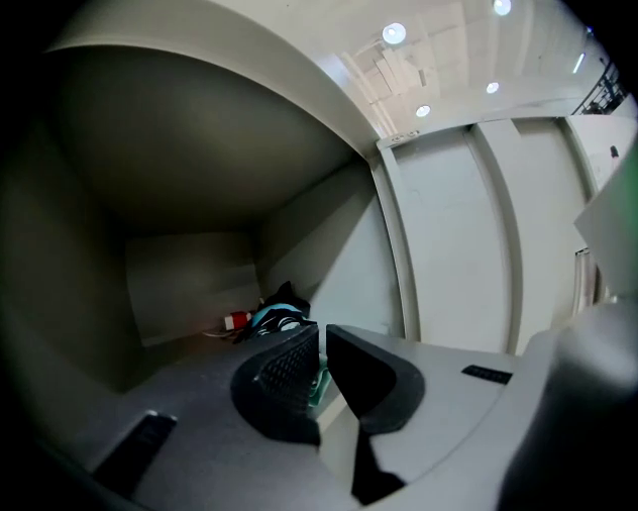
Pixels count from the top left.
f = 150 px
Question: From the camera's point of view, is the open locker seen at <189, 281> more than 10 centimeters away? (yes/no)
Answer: yes

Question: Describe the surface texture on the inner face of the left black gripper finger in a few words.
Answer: A grid of small raised bumps

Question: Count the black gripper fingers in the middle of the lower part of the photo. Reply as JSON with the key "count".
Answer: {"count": 2}

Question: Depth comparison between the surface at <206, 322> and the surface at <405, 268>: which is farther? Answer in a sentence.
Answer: The surface at <206, 322> is the more distant one.

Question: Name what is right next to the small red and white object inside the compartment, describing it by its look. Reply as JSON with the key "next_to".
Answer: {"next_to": "a black and blue bundled item"}

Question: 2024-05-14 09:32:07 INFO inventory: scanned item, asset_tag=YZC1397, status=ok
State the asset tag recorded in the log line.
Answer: The asset tag recorded is YZC1397.

